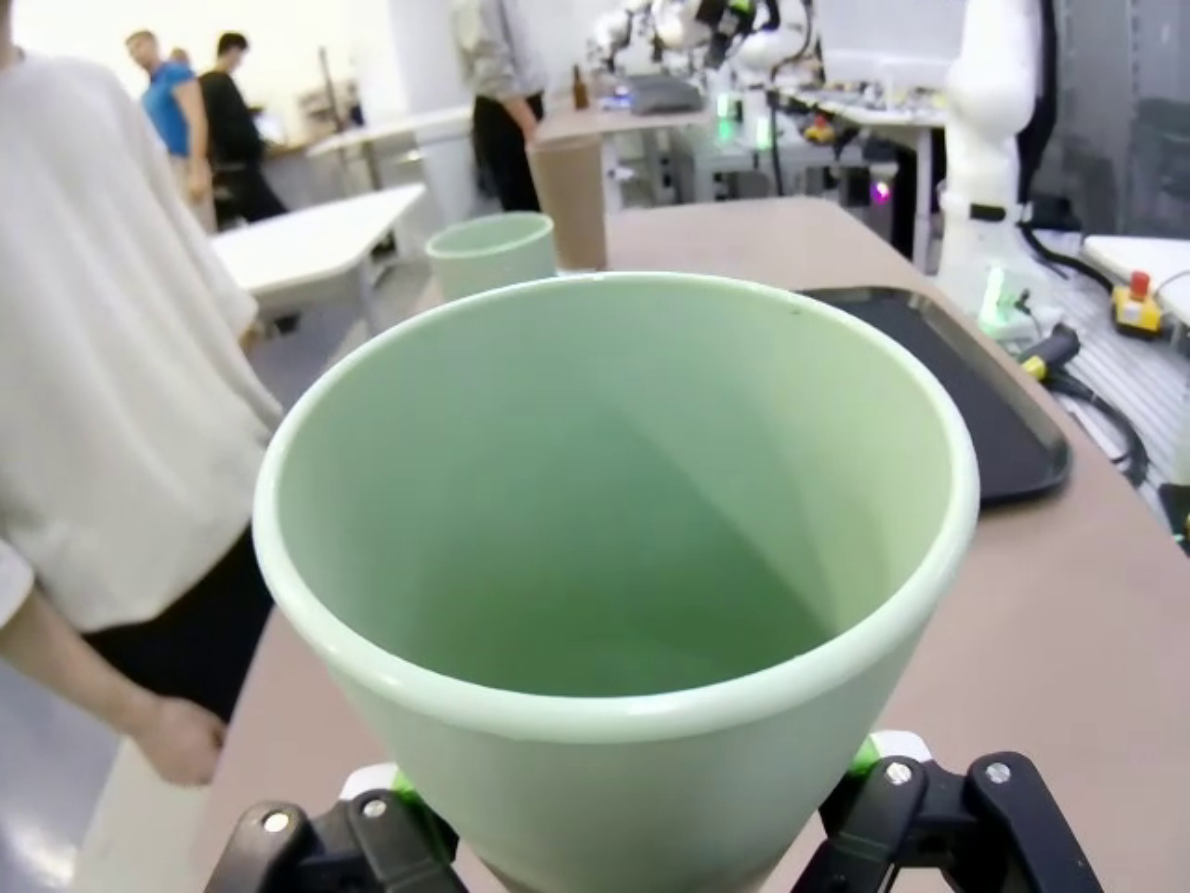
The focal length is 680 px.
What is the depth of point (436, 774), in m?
0.07
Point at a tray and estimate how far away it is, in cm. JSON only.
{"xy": [1023, 447], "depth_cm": 42.7}
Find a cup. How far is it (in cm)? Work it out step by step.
Pixel: (502, 250)
Opposite edges: (431, 267), (553, 238)
Span in the image = sqrt((553 - 431)^2 + (267 - 238)^2) = 125 px
Physical span ≈ 8.1 cm
Distance = focal length * physical span / span in the image = 680 * 8.1 / 125 = 44.1 cm
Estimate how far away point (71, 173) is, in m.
0.41
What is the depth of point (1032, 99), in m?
0.64
